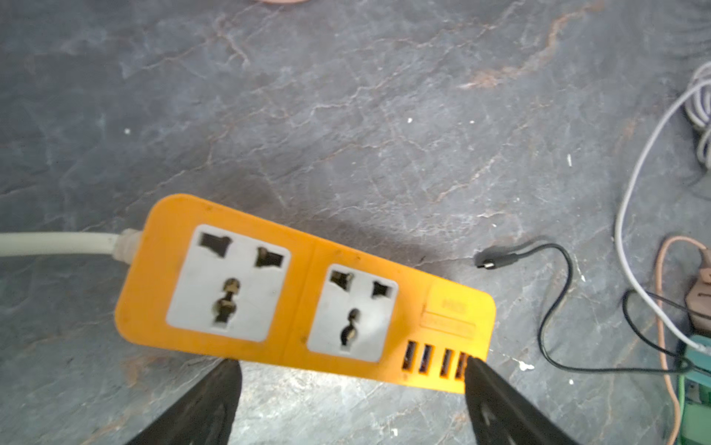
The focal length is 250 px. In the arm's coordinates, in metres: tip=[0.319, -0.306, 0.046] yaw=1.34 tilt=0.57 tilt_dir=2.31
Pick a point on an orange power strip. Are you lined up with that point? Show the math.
Orange power strip: at (238, 286)
Where the gripper would land: (348, 365)
Offset right in the image ≈ -0.039 m
Offset up in the image ≈ 0.031 m
Image right, in the arm's axes = (cos(yaw), sin(yaw)) = (cos(1.34), sin(1.34)) = (0.229, 0.973)
Image up, in the arm's axes = (-sin(yaw), cos(yaw)) = (-0.973, 0.229)
Move = offset right × image right + offset up × image up = -0.039 × (0.229, 0.973) + 0.031 × (-0.973, 0.229) = (-0.039, -0.031) m
New position = tip + move = (0.319, -0.306) + (-0.039, -0.031) = (0.280, -0.337) m
Length of the move = √((-0.039)² + (-0.031)²) = 0.050 m
Lined up (within 0.02 m)? 0.050 ≥ 0.02, so no
